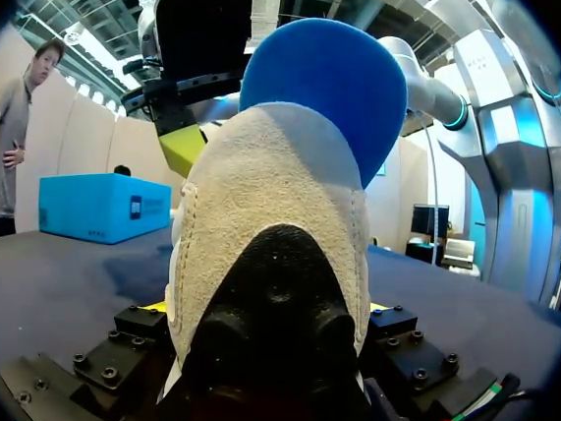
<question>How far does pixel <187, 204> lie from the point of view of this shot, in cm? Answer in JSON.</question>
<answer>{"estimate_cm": 6.3}</answer>
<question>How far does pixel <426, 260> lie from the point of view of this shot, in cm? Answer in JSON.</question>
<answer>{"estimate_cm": 183.3}</answer>
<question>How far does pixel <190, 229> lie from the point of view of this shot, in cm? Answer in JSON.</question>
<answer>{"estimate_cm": 6.0}</answer>
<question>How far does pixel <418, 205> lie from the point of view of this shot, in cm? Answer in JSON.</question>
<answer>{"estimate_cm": 224.7}</answer>
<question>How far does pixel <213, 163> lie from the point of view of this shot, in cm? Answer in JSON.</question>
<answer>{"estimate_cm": 6.5}</answer>
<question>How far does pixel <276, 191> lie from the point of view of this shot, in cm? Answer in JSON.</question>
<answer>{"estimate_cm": 6.3}</answer>
